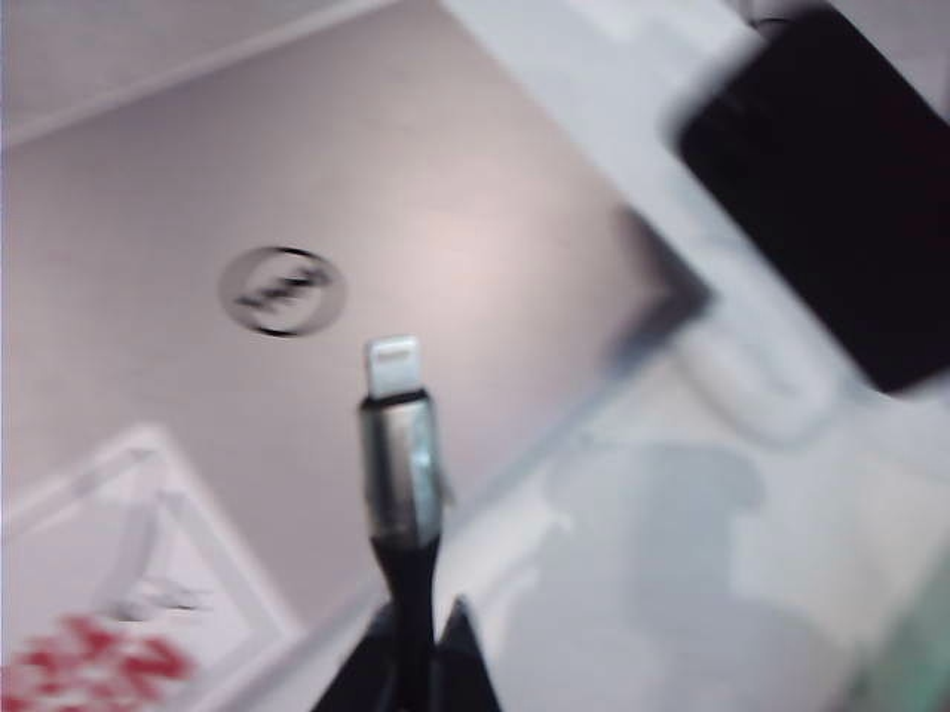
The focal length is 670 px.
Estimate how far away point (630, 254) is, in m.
0.32
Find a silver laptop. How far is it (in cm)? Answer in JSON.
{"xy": [358, 184], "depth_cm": 29.5}
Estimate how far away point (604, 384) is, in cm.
28.5
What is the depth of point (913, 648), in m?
0.28
